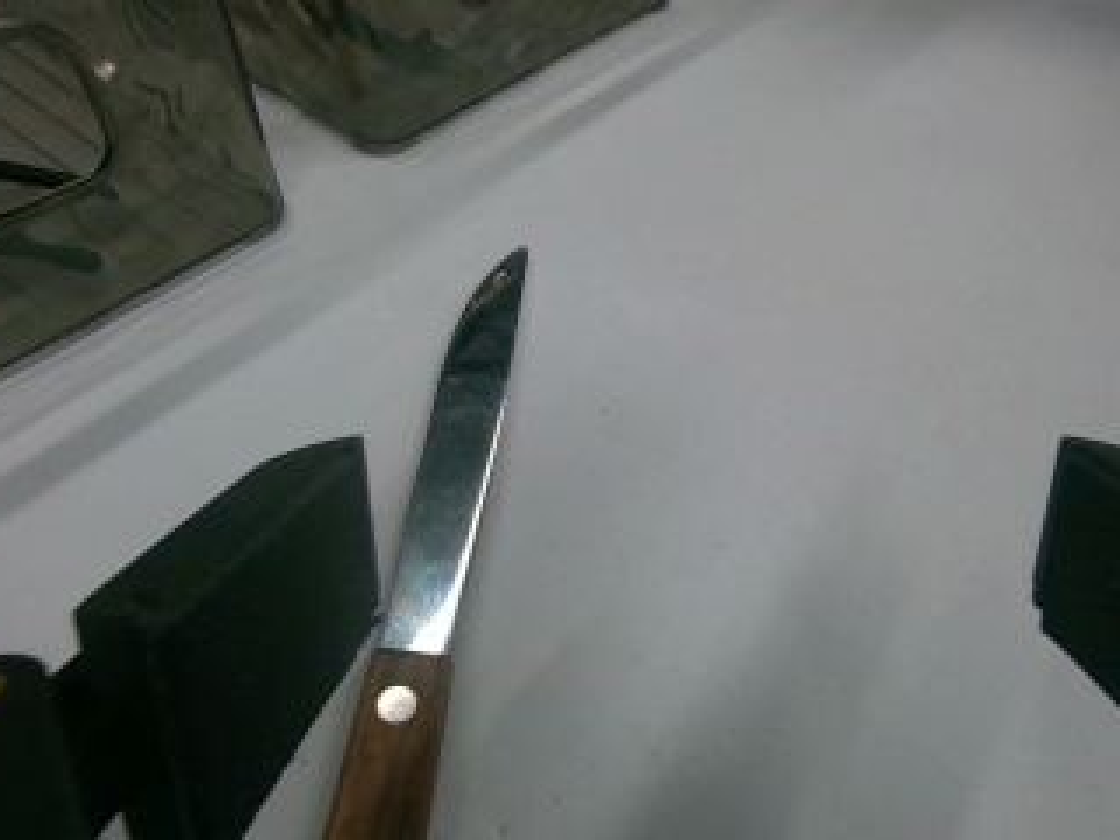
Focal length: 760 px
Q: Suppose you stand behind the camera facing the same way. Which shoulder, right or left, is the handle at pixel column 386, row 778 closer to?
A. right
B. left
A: B
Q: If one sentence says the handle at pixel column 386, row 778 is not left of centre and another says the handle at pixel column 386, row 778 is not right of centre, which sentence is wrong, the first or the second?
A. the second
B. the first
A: B
